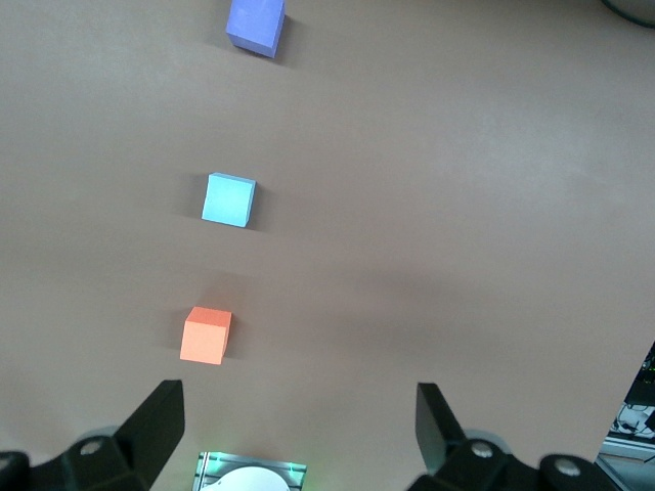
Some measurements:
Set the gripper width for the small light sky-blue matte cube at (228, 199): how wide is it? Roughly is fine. That'd be about 61 millimetres.
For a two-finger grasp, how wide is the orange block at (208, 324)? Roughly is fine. 63 millimetres, roughly.
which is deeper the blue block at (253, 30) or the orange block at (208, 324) The orange block, by depth.
